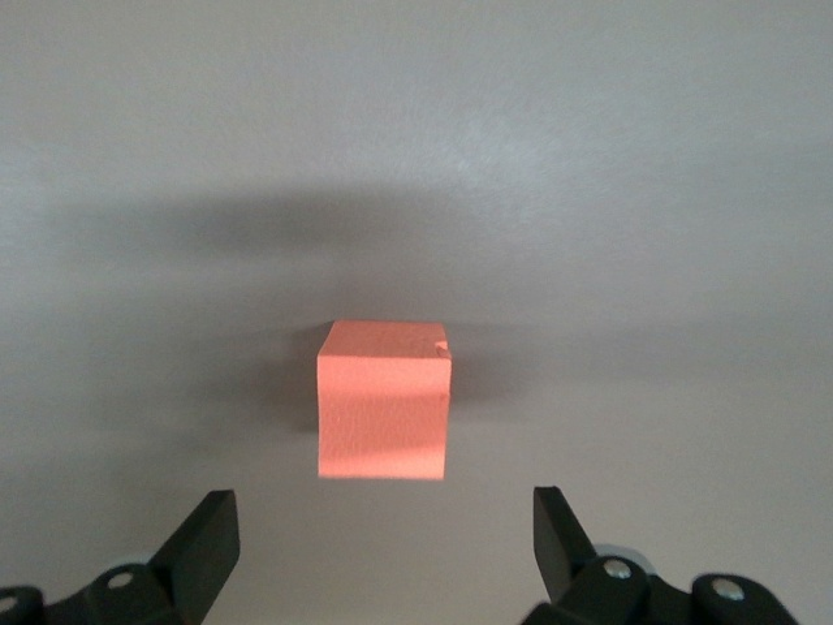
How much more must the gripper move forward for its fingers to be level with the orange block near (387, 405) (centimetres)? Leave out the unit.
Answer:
6.6
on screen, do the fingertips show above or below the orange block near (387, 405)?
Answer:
below
